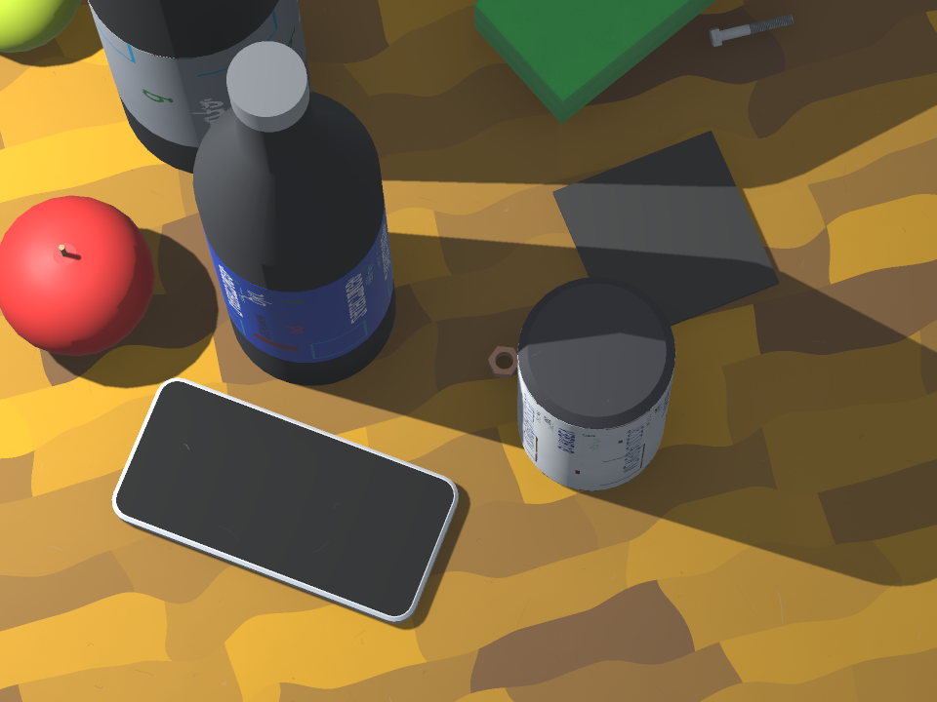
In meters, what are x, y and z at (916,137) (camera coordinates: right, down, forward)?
(0.207, -0.098, 1.577)

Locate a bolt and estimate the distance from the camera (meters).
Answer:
[748,29], 1.586 meters

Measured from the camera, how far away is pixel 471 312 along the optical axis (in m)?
1.558

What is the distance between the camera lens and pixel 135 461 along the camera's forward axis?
5.028 feet

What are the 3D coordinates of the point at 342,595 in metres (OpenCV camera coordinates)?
(-0.056, 0.108, 1.515)

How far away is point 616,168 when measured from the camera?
5.158ft

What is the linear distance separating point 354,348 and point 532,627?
0.147 m

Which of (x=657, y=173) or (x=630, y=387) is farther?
(x=657, y=173)

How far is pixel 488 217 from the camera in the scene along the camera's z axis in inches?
61.80

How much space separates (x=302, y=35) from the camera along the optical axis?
1527mm

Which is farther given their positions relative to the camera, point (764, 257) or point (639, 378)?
point (764, 257)

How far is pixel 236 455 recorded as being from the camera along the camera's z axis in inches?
60.34

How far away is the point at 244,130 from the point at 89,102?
1.014ft

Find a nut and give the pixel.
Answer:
[500,353]

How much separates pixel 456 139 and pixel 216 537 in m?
0.218

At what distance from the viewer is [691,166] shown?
1.572 m

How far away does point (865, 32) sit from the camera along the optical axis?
62.66 inches

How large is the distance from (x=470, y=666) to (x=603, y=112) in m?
0.267
